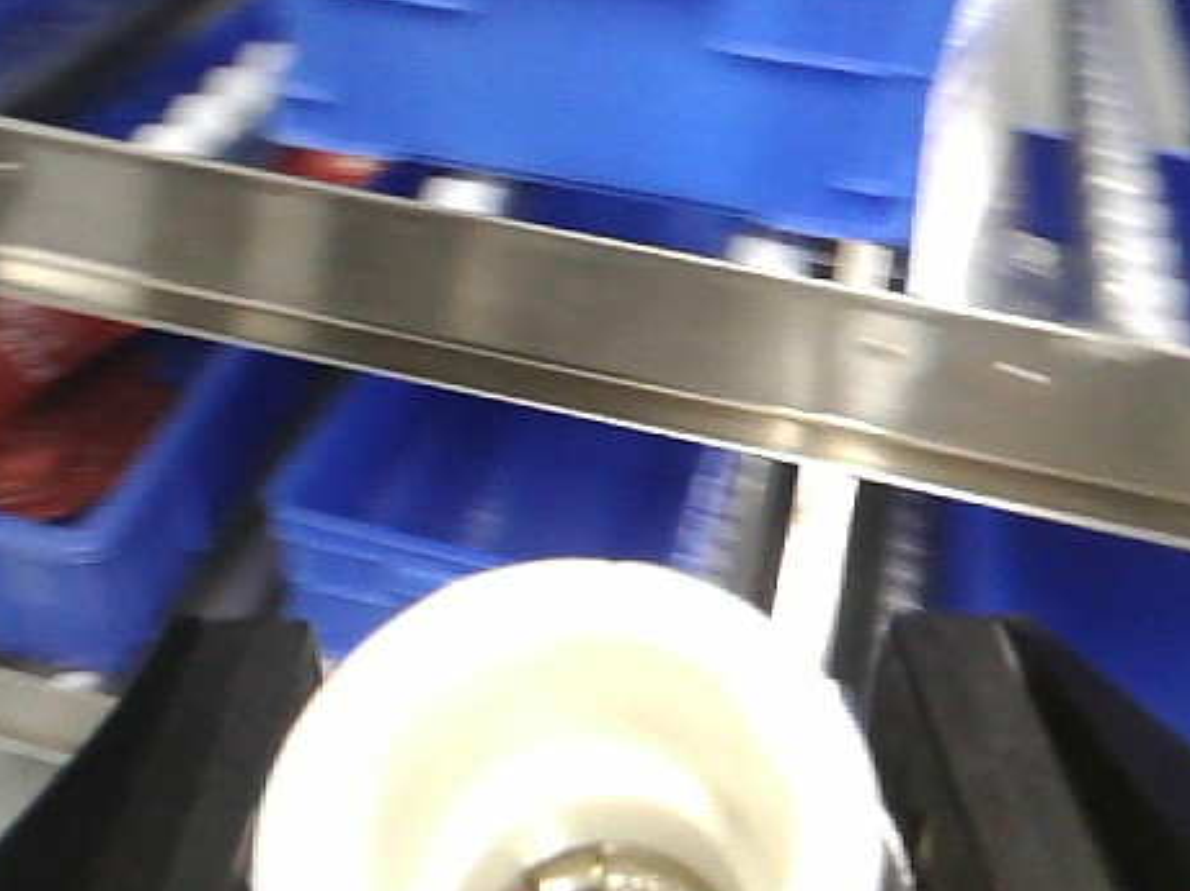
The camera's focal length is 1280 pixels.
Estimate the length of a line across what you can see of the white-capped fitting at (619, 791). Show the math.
Real span ≈ 4.6 cm
Endpoints: (267, 791), (876, 791)
Span in pixels = 876 - 267 = 609 px
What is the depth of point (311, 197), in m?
0.572
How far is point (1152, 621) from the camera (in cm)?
103.5
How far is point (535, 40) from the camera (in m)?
0.557
